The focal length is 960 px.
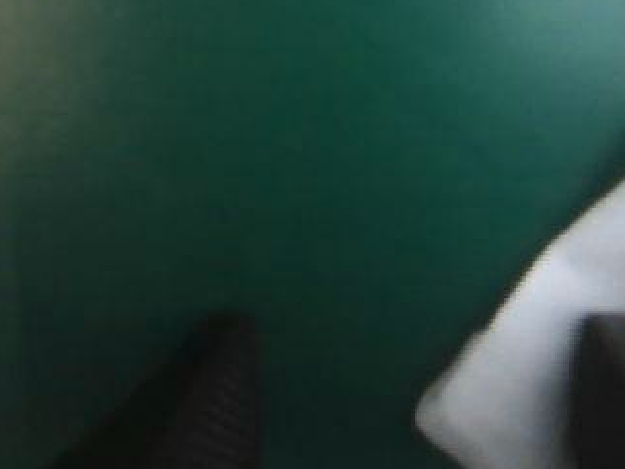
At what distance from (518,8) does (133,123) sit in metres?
0.05

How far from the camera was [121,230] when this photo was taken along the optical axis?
0.12 m

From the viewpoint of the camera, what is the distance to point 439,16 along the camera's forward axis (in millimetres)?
109

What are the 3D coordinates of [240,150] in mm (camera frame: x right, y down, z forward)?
(-9, -10, 116)

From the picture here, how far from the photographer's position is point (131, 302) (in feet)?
0.41

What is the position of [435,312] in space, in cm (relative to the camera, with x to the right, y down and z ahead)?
(1.5, 1.0, 12.2)

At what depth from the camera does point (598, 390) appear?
0.353ft

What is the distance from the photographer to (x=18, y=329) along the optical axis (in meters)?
0.13

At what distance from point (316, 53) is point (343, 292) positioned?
1.20 inches

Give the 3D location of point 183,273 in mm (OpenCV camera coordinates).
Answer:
(-16, 5, 122)

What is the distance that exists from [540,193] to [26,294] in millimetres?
64

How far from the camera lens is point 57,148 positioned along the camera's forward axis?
4.64 inches

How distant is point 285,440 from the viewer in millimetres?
130

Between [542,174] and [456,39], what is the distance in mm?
20

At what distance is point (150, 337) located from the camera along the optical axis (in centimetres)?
12.6

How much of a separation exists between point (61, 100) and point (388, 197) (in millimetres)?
40

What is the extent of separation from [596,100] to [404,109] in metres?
0.02

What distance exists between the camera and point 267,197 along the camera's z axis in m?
0.12
